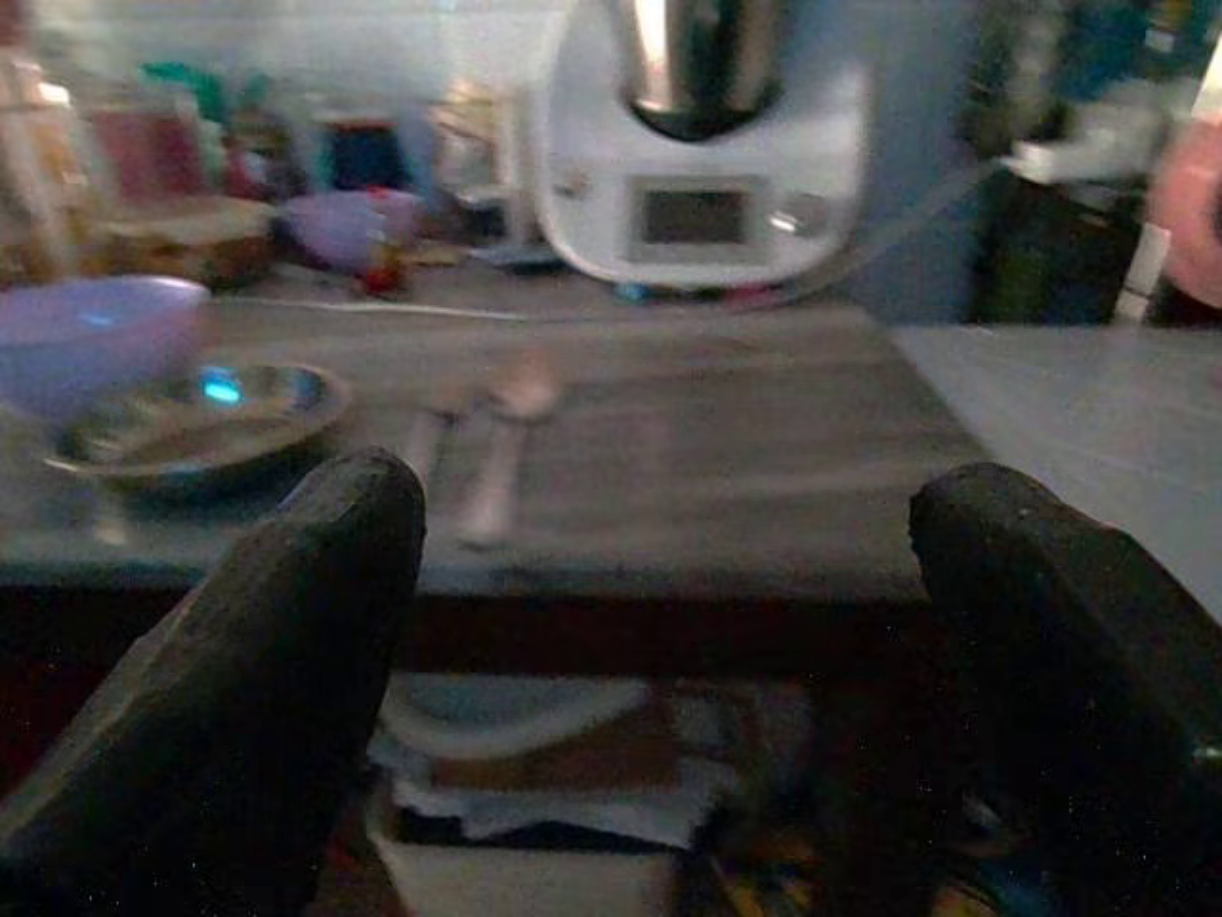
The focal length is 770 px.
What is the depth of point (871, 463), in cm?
40.7
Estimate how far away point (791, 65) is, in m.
0.663
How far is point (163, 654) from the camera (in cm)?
6.1
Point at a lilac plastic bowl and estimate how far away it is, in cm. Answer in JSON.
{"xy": [333, 224], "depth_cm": 75.2}
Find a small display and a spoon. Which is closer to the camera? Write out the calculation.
Small display: at (680, 218), depth ~ 66.0 cm
Spoon: at (524, 392), depth ~ 49.3 cm
Comparison: 49.3 < 66.0
Closer: spoon
